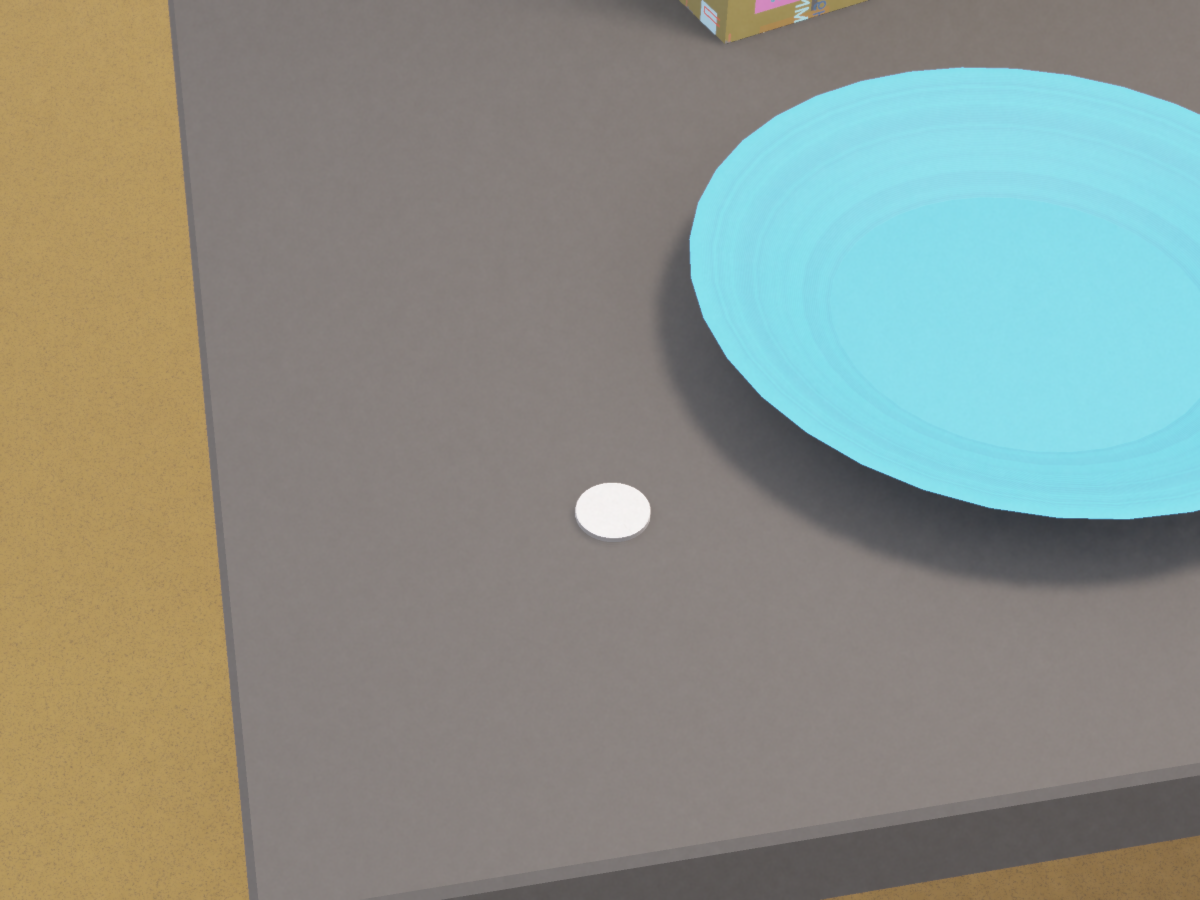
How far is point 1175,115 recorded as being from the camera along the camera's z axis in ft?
1.912

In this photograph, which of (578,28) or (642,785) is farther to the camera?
(578,28)

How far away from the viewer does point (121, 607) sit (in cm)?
154.5

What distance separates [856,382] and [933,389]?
21 millimetres

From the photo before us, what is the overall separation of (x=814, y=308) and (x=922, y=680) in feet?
0.411

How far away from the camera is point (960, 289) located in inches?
21.71

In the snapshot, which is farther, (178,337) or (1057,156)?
(178,337)

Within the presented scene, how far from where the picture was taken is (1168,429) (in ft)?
1.682

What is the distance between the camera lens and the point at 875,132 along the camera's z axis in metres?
0.584

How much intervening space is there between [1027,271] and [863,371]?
6.6cm

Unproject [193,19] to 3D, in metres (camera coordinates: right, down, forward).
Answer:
(-0.134, -0.142, 0.645)

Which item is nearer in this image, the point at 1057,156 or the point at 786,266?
the point at 786,266

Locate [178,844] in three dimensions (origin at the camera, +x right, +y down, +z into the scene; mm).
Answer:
(-299, 280, 1392)

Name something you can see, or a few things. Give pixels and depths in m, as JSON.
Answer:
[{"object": "coin", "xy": [613, 512], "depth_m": 0.491}]

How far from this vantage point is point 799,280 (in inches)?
21.51

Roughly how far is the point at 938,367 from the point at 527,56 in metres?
0.188

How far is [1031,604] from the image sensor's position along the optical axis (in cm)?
47.5

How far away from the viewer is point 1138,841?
0.459m
